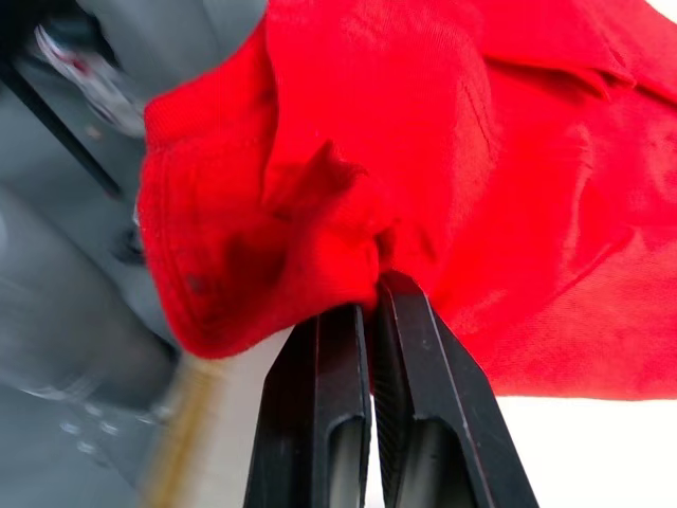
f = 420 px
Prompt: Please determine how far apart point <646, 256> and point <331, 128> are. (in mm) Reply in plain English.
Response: Point <646, 256> and point <331, 128> sit about 122 millimetres from each other.

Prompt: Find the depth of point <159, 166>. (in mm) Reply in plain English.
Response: The z-distance from the camera to point <159, 166> is 100 millimetres.

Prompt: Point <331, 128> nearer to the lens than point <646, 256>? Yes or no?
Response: Yes.

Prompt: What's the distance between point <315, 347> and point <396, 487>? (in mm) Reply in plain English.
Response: The distance from point <315, 347> to point <396, 487> is 26 millimetres.

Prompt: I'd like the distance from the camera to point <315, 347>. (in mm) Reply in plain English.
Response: Point <315, 347> has a depth from the camera of 65 millimetres.

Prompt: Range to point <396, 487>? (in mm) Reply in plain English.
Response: The distance between the lens and point <396, 487> is 66 millimetres.

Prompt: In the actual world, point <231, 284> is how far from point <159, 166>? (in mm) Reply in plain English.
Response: A string stretched from point <231, 284> to point <159, 166> would measure 35 millimetres.

